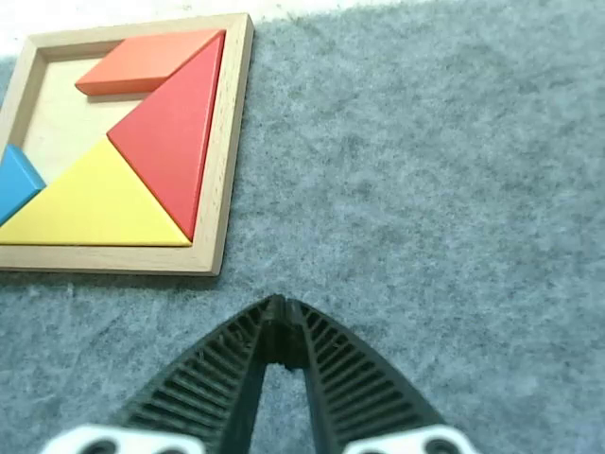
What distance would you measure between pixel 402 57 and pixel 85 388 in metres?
0.182

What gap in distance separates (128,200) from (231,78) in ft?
0.218

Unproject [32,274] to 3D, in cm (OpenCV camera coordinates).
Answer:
(-12.0, 2.0, 18.2)

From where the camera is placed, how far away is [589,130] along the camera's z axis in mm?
154

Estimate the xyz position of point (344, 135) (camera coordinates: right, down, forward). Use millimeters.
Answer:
(13, -37, 173)

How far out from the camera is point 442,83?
172mm

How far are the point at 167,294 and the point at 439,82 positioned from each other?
0.450 feet

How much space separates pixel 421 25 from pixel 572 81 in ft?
0.211

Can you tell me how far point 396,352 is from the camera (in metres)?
0.144

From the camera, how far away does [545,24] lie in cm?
17.1

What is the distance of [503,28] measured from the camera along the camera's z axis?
17.4cm

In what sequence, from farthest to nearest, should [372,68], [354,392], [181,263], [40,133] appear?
[40,133]
[372,68]
[181,263]
[354,392]

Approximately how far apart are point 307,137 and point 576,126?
10.0 centimetres

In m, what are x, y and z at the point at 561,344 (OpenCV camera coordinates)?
(0.078, 0.037, 0.135)

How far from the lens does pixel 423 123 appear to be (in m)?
0.168

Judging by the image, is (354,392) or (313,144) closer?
(354,392)

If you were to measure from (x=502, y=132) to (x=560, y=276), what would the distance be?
2.21 inches

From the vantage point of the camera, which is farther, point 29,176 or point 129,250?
point 29,176

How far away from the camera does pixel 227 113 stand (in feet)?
0.579

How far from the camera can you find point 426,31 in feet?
0.595

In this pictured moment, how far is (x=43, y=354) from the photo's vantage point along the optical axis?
0.170m

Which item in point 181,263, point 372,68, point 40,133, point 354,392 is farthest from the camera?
point 40,133

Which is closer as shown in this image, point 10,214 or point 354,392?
point 354,392
